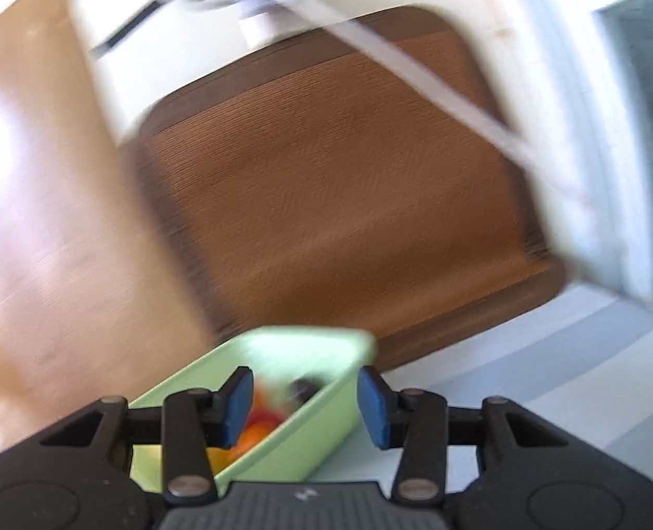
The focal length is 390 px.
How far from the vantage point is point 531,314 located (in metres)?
0.29

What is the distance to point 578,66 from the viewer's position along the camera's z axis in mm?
297

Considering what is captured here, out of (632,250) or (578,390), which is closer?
(578,390)

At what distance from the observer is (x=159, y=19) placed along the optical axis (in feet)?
1.07

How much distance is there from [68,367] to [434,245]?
46.2 centimetres

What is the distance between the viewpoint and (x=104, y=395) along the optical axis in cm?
41.2

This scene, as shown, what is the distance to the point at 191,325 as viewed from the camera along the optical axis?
0.40m

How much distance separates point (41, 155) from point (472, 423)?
476 mm

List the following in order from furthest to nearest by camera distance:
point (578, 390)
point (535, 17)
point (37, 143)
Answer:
1. point (37, 143)
2. point (535, 17)
3. point (578, 390)

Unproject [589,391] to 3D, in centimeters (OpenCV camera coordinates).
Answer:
(15.1, 6.9, 17.4)

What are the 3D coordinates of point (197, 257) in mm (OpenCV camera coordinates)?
(-126, -8, 365)

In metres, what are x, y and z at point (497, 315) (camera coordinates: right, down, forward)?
(0.151, 0.043, 0.315)

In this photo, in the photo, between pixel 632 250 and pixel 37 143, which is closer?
pixel 632 250

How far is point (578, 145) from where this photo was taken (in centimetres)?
33.4

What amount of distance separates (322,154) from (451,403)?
24.0 centimetres

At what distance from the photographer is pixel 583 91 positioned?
1.020ft

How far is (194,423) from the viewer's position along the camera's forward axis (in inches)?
3.06

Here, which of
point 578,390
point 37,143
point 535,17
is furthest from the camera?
point 37,143

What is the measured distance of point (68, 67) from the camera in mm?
325

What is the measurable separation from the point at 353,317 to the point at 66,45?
452mm

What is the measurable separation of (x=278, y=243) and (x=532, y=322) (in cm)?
23.9

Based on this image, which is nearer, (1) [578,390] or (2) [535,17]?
(1) [578,390]

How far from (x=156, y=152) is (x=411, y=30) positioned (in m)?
0.28
